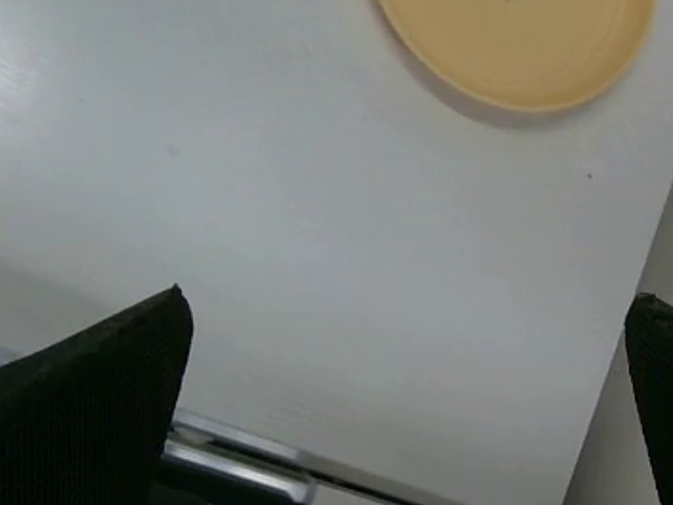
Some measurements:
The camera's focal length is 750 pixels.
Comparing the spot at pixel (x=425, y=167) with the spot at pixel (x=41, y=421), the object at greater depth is the spot at pixel (x=425, y=167).
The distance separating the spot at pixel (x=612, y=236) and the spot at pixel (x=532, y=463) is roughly 151 millimetres.
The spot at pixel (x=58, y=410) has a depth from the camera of 103 millimetres.
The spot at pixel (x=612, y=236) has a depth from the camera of 466 millimetres.
